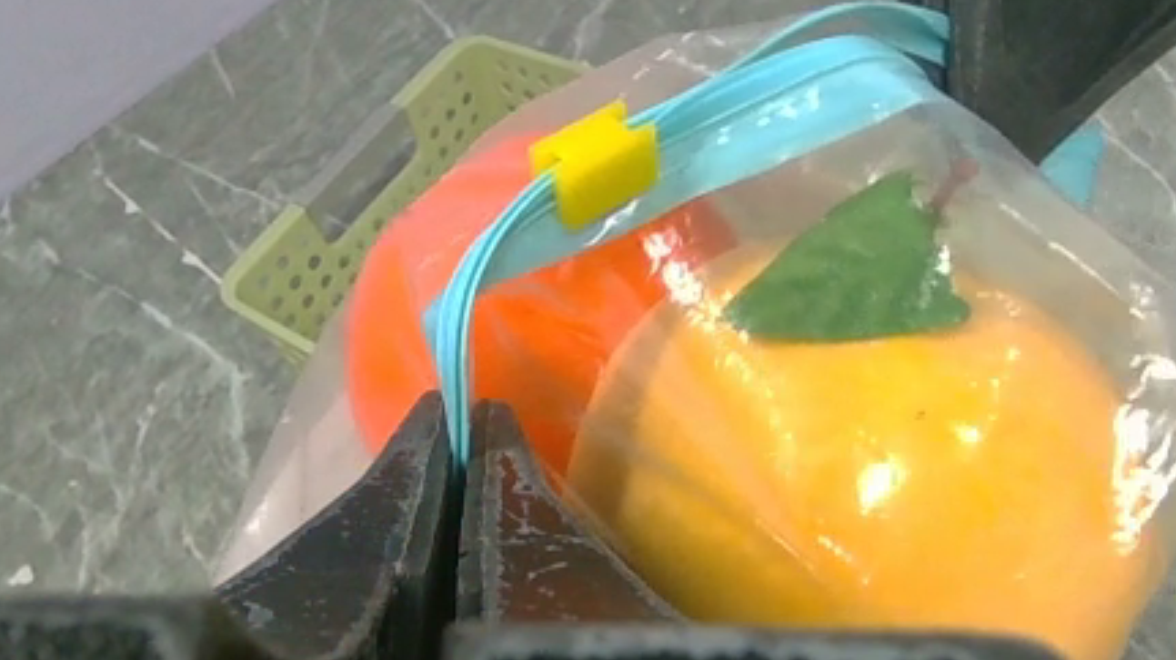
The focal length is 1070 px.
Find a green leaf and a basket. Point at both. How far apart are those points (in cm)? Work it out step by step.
Green leaf: at (860, 276), depth: about 14.0 cm
Basket: at (296, 274), depth: about 54.5 cm
Offset across the image: about 15.7 cm
Depth offset = 54.5 - 14.0 = 40.5 cm
Distance = sqrt(offset across the image^2 + depth offset^2) = sqrt(15.7^2 + 40.5^2) = 43.4 cm
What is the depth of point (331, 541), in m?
0.088
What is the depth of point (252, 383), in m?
0.582
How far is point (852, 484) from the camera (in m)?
0.128
